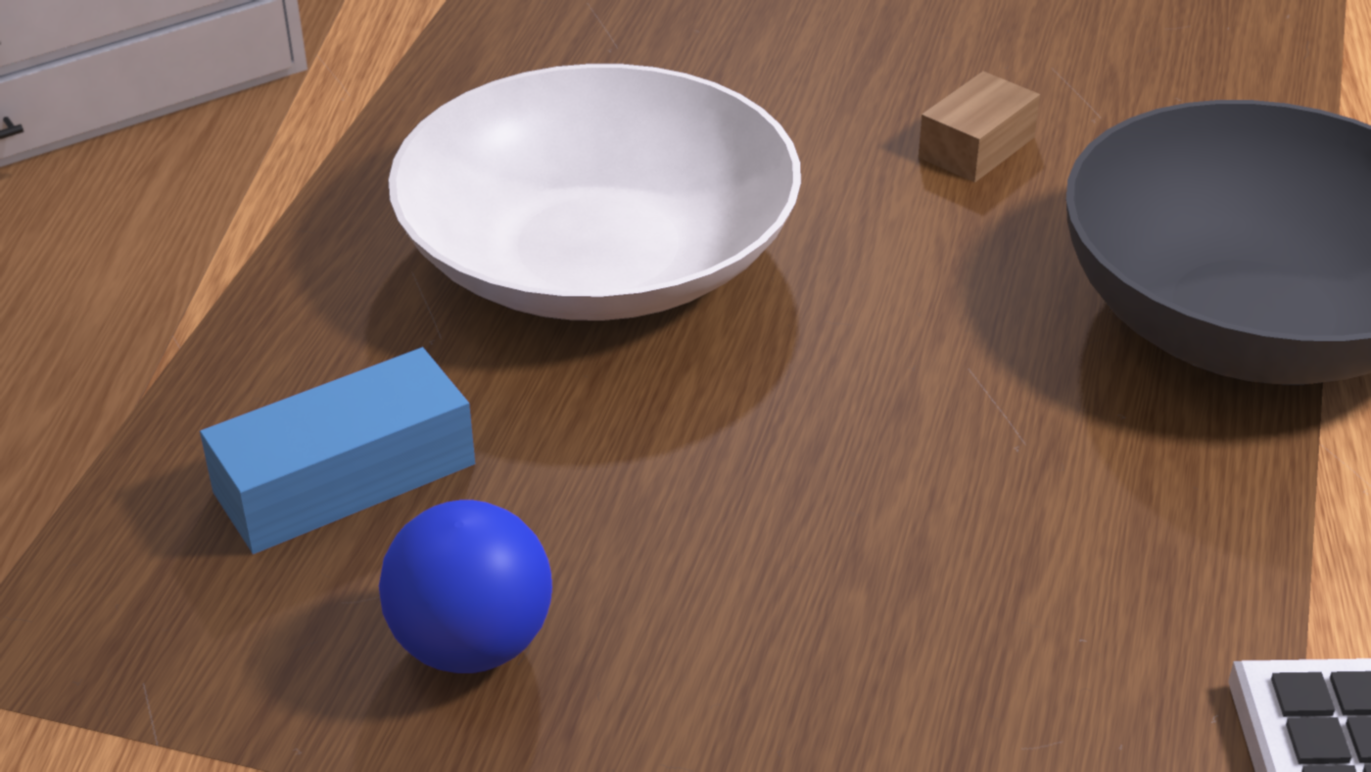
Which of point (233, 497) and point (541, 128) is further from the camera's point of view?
point (541, 128)

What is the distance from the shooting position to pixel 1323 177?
829 mm

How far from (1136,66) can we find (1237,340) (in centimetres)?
27.4

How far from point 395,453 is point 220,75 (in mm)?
1916

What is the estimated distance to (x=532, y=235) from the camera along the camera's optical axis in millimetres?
840

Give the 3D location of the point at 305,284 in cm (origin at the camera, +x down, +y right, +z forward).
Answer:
(-4.2, -15.9, 82.1)

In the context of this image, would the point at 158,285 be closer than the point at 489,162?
No

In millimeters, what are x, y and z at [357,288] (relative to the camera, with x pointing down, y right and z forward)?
(-41, -137, 819)

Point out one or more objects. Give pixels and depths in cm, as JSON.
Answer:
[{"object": "ball", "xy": [465, 586], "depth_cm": 62.0}, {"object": "block", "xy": [978, 125], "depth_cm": 86.9}]

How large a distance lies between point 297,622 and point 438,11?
0.420 m

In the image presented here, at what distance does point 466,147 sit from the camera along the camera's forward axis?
85.7 centimetres

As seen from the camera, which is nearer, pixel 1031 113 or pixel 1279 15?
pixel 1031 113

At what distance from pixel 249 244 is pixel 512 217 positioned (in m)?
0.113

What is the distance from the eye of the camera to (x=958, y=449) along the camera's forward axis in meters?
0.741

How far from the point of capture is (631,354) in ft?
2.576

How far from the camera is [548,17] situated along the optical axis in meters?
0.990

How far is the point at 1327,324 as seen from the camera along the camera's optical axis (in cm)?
79.1

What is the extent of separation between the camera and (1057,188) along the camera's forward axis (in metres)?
0.872
